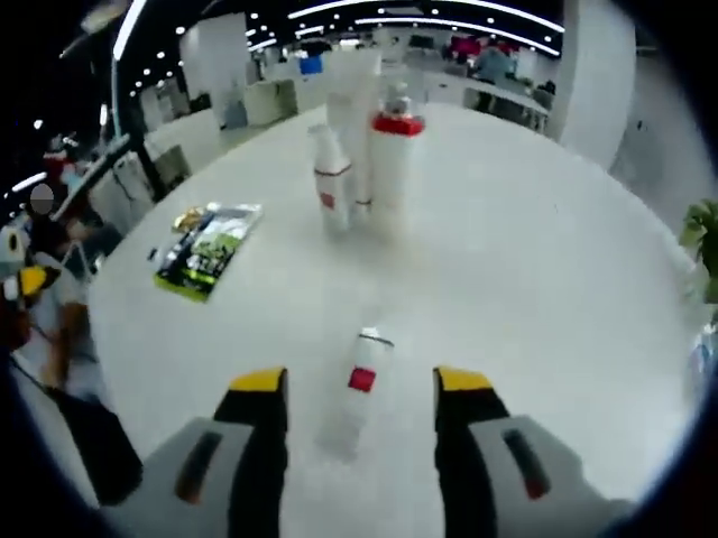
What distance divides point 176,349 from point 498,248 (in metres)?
0.371

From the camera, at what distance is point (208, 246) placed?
26.0cm

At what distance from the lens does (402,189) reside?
7.59 inches

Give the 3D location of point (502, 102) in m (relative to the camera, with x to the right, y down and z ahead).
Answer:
(1.687, -1.962, 1.911)

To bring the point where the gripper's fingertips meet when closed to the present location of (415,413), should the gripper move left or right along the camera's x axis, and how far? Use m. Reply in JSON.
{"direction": "right", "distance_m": 0.028}

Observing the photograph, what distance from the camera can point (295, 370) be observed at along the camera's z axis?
0.551 ft

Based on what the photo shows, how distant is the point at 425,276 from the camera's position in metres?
0.221

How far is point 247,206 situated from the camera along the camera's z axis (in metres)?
0.314

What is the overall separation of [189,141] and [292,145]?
62.12 inches

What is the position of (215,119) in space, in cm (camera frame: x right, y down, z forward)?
(-119.5, -121.6, 138.2)

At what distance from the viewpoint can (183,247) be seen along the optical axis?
259mm

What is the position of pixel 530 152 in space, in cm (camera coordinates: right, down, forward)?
(46.4, -31.2, 46.4)

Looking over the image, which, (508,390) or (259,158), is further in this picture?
(259,158)

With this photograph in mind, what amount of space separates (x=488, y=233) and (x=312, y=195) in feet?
0.798

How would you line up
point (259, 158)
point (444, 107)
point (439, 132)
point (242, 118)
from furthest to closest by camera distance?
point (242, 118) > point (444, 107) > point (439, 132) > point (259, 158)

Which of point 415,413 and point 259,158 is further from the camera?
point 259,158

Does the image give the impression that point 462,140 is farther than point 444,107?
No

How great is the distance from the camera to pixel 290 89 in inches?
101.77

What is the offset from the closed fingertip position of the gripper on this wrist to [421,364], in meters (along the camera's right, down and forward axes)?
(0.035, 0.021, 0.039)

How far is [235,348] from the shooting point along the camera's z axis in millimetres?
179

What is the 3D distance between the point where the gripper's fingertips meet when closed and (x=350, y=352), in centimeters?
5.4

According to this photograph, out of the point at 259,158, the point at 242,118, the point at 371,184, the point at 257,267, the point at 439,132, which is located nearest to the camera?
the point at 371,184

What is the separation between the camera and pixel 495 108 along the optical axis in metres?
2.029

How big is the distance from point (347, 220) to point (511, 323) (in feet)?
0.621

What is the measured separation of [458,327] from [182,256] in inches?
13.21

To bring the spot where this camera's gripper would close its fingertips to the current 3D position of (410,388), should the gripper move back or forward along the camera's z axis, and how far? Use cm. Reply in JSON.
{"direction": "forward", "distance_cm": 2.7}

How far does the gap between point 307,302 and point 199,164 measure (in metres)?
1.969
